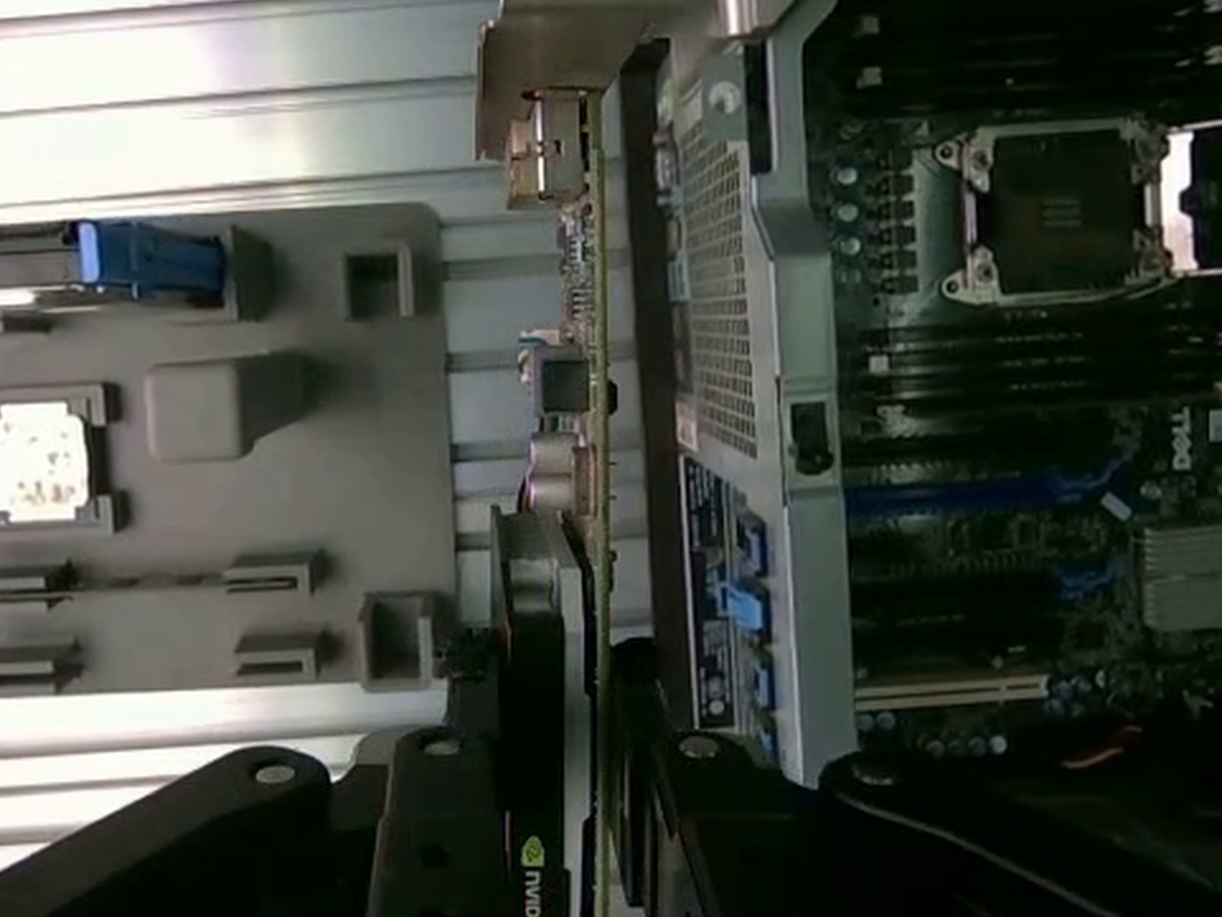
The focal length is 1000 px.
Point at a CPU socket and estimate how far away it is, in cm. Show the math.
Location: (1060, 196)
Edges: (965, 217), (1160, 206)
Size in the image = √((1160 - 965)² + (217 - 206)²) = 195 px
Physical size ≈ 8.0 cm
Distance from the camera = focal length × physical size / size in the image = 1000 × 8.0 / 195 = 41.0 cm
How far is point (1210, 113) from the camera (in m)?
0.41
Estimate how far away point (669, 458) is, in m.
0.42
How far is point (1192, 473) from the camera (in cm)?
42.2
